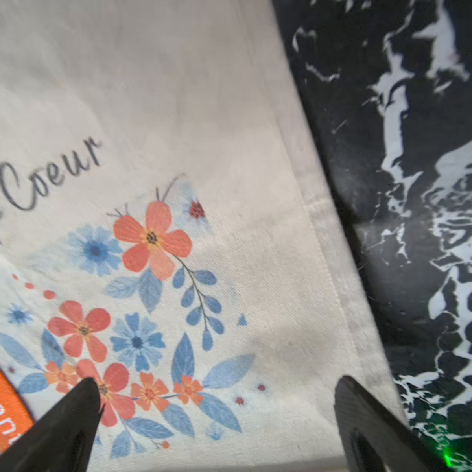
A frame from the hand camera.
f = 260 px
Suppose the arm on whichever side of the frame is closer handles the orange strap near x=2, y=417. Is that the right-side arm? no
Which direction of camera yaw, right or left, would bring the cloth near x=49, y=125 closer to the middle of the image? left
